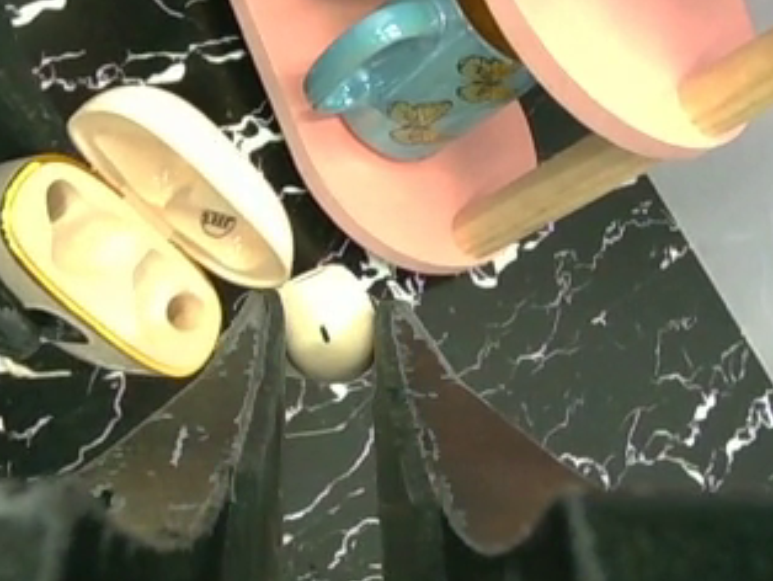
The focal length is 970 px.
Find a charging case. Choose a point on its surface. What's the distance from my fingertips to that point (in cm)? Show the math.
Where the fingertips would meet: at (330, 318), depth ≈ 14.9 cm
Charging case: at (99, 242), depth ≈ 16.9 cm
Ahead = object depth - fingertip depth = 16.9 - 14.9 = 2.0 cm
Right of the fingertips ≈ -4.1 cm
Down from the fingertips ≈ -1.1 cm
Straight-line distance = sqrt(ahead^2 + right^2 + down^2) = sqrt(2.0^2 + (-4.1)^2 + (-1.1)^2) = 4.7 cm
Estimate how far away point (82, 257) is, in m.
0.167
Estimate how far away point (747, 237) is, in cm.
69.2
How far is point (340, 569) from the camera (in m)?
0.470
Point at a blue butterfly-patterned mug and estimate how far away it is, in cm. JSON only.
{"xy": [422, 70], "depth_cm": 48.3}
